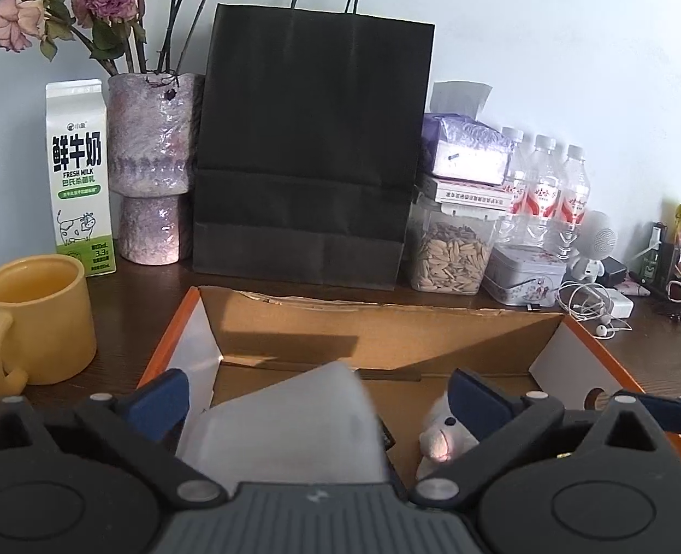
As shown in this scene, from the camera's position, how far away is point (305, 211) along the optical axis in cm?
47.0

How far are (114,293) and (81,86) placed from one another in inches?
9.67

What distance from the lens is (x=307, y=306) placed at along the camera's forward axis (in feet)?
1.024

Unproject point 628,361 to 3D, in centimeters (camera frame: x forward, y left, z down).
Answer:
(40.8, -36.0, 10.5)

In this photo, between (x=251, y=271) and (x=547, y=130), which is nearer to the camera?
(x=251, y=271)

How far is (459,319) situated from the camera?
0.328 metres

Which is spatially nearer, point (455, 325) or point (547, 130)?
point (455, 325)

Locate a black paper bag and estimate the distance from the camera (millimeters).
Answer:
(315, 146), 443 millimeters

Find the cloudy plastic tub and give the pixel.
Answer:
(288, 431)

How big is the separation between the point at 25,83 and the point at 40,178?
165mm

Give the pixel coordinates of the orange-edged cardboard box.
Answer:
(432, 333)

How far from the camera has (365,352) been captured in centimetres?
33.4

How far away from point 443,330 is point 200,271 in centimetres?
30.5

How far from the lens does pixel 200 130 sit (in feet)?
1.391

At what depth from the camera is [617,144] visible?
0.570 metres

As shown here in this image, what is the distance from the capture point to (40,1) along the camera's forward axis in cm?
26.1

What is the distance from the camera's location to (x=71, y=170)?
1.200 feet

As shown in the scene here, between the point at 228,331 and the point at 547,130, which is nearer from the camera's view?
the point at 228,331

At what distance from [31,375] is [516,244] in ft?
1.977

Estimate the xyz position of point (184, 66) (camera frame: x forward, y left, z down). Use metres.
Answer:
(0.470, 0.207, -0.284)
